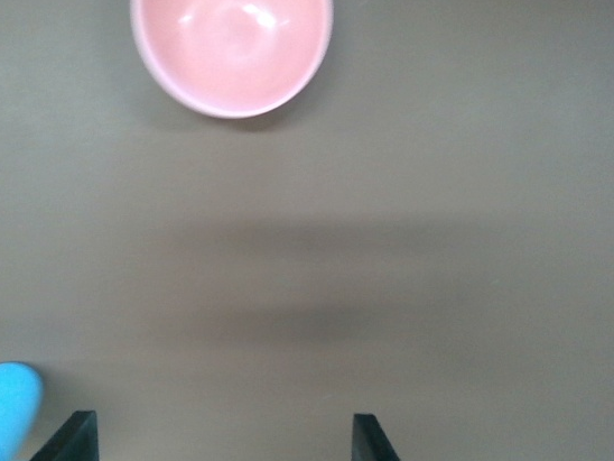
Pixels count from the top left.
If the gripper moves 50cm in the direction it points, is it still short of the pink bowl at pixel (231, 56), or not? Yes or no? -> No.
